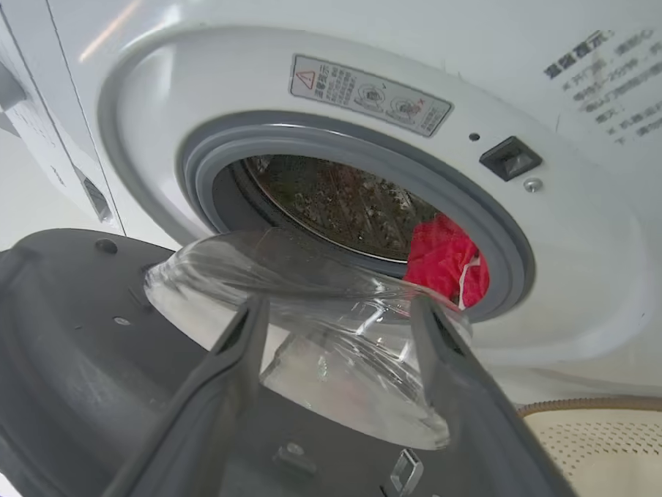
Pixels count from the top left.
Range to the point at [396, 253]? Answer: 50.5 cm
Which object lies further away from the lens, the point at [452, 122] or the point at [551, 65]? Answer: The point at [452, 122]
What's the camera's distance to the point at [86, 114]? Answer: 26.0 cm
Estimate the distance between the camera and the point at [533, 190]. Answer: 19.2 cm
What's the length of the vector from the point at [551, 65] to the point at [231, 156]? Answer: 20.3 cm
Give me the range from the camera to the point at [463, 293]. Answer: 35.2 cm
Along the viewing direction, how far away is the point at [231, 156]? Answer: 25.8 cm
